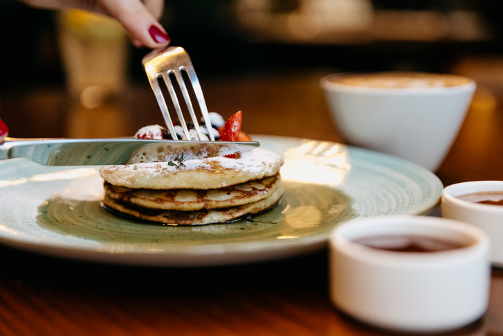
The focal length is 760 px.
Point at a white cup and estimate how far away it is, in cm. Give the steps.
Position in the image: (410, 274)
Endpoints: (330, 269), (489, 280)
Apparent size = √((489 - 330)² + (280 - 269)²) = 159 px
True size ≈ 6.2 cm
Distance from the camera = focal length × true size / apparent size = 760 × 6.2 / 159 = 29.6 cm
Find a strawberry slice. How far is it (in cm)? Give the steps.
Position in the image: (233, 131)
Endpoints: (231, 158), (236, 112)
Apparent size = √((236 - 231)² + (158 - 112)²) = 46 px
True size ≈ 2.7 cm
Distance from the camera = focal length × true size / apparent size = 760 × 2.7 / 46 = 44.6 cm
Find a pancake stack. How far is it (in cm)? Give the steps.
Position in the image: (195, 188)
Endpoints: (105, 195), (279, 183)
Apparent size = √((279 - 105)² + (195 - 183)²) = 174 px
True size ≈ 9.8 cm
Distance from the camera = focal length × true size / apparent size = 760 × 9.8 / 174 = 42.8 cm
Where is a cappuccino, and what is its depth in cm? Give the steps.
Position in the image: (400, 80)
Endpoints: (330, 79), (471, 80)
Apparent size = √((471 - 330)² + (80 - 79)²) = 141 px
True size ≈ 10.7 cm
Distance from the camera = focal length × true size / apparent size = 760 × 10.7 / 141 = 57.7 cm
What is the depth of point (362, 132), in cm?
54.1
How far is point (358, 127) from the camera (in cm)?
54.0
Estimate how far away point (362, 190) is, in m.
0.451
